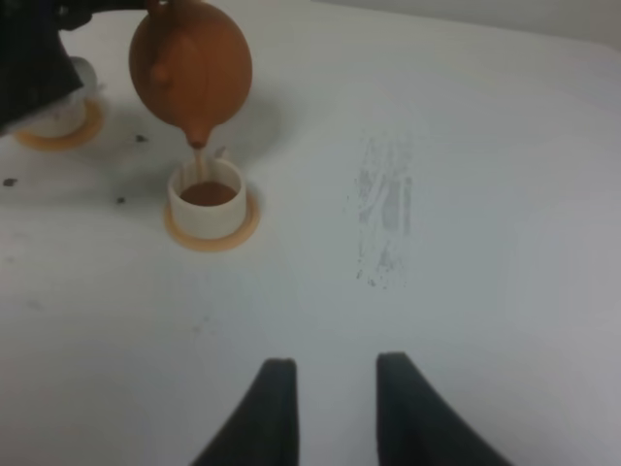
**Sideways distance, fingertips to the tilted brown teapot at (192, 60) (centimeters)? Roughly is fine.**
left 7

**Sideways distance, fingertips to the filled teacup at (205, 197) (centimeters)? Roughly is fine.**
left 7

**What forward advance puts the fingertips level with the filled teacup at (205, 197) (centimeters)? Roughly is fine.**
33

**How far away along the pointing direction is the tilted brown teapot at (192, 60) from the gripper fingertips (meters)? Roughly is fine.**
0.27

